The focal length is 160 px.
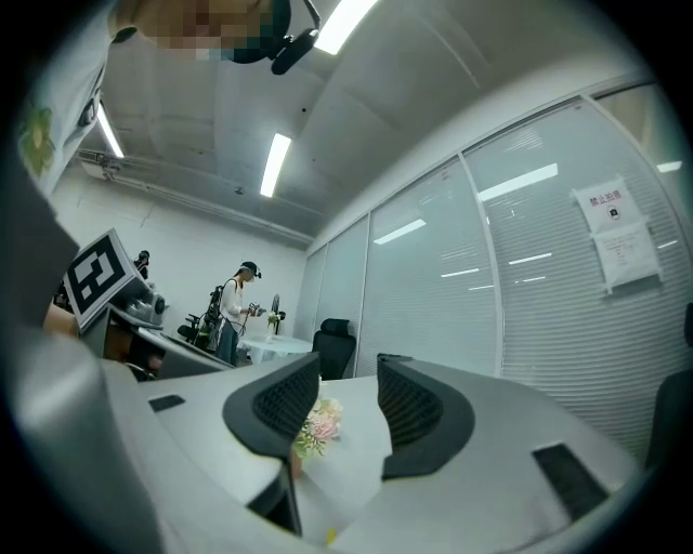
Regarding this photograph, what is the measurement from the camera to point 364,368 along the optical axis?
4.254 feet

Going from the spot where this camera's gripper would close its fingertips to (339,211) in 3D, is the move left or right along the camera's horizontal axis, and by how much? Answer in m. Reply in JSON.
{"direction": "left", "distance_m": 0.127}

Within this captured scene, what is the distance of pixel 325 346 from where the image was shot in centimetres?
159.4

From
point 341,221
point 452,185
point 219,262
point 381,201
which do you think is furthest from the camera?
point 219,262

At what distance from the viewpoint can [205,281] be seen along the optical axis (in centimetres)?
262.7

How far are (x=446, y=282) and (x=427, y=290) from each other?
14.2 centimetres

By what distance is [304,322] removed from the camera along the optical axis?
9.066ft

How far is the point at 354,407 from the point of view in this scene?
0.617 metres

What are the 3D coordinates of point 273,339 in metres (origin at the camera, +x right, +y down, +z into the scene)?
(-0.963, 0.859, 1.939)

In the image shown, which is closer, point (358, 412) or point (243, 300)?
point (358, 412)

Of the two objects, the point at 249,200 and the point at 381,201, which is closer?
the point at 381,201

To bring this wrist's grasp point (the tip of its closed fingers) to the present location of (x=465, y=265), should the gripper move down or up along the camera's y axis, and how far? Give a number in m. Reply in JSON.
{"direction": "up", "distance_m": 0.099}

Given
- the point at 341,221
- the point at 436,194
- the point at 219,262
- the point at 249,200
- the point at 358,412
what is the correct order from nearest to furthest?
the point at 358,412 < the point at 436,194 < the point at 341,221 < the point at 219,262 < the point at 249,200

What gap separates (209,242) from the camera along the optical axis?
2.789 meters

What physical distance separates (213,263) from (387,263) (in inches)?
132.46

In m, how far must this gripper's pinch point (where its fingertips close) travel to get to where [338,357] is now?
1.527

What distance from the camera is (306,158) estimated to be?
2.449 meters

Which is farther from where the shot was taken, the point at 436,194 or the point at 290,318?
the point at 290,318

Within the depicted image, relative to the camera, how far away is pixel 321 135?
6.668ft

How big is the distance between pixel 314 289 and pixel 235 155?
3.000m

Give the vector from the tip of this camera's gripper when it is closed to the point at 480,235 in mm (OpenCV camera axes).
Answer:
(769, -273, 664)

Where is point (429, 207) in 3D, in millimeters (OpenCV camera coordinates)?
(636, -515, 1136)

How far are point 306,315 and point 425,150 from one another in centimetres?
283.3

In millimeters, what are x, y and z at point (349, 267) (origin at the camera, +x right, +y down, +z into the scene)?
(24, -70, 1955)

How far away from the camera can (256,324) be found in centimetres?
299.3

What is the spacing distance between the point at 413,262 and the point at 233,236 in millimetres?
3614

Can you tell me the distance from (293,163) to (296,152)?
0.855 feet
